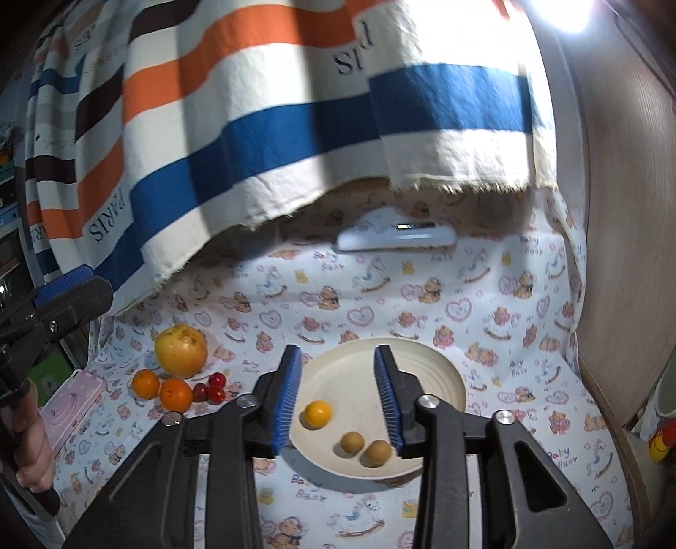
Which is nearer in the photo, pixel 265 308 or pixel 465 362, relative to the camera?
pixel 465 362

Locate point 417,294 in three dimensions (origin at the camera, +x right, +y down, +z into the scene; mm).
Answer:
(100, 12, 315)

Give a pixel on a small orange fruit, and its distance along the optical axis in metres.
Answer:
(318, 413), 0.239 metres

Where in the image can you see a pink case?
(72,401)

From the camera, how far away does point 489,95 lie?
0.487 feet

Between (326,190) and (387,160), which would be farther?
(326,190)

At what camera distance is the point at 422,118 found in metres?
0.18

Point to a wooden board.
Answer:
(625, 254)

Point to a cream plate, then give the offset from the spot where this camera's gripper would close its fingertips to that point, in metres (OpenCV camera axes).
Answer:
(423,351), offset (0.105, 0.046, 0.174)

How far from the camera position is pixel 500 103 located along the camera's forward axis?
0.15m

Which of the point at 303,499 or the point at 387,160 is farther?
the point at 387,160

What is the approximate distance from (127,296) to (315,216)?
0.35 metres

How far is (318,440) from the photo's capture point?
23.0cm

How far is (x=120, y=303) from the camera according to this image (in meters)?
0.33

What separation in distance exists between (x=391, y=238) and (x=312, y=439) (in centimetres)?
23.1

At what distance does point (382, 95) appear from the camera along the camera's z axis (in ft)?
0.62

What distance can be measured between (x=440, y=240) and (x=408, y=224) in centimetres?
4.4

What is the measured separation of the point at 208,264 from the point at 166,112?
23.2 cm

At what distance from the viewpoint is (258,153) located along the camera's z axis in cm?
21.6

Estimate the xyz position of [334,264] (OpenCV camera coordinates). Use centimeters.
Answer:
(-0.4, -2.4, 31.3)

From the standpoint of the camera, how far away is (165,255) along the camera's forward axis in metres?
0.23

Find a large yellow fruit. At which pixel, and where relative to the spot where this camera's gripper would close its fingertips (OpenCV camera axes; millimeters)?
(181, 351), offset (-230, 60, 190)
